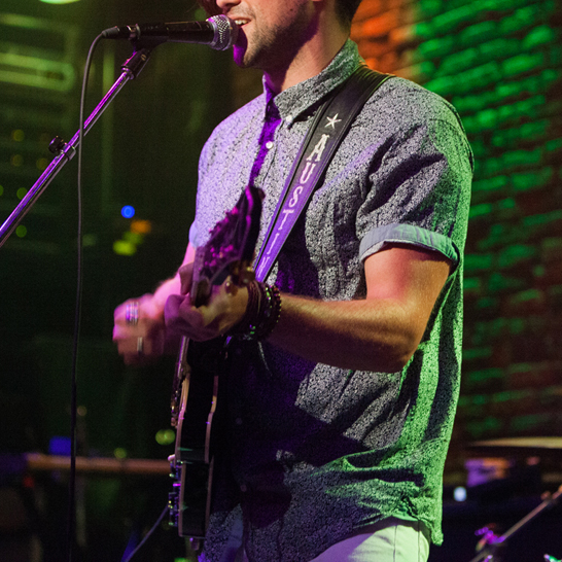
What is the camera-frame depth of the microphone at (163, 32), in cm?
208.2
